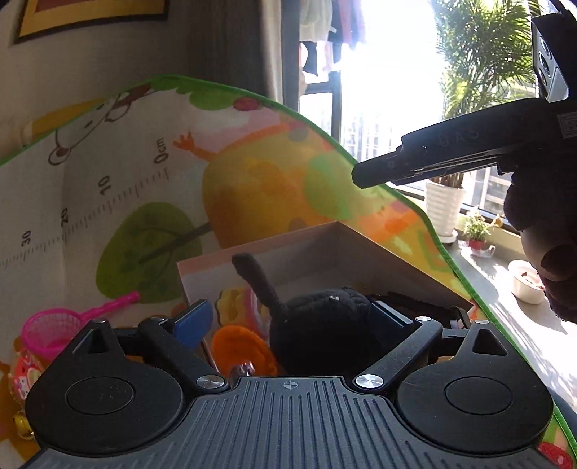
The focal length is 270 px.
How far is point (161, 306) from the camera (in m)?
0.288
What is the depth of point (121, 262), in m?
0.314
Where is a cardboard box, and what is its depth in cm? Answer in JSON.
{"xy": [311, 259], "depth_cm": 32.2}
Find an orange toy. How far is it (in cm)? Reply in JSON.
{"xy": [235, 344], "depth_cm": 20.1}
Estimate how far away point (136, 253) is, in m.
0.319
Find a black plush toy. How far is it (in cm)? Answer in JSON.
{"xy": [321, 334], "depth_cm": 18.1}
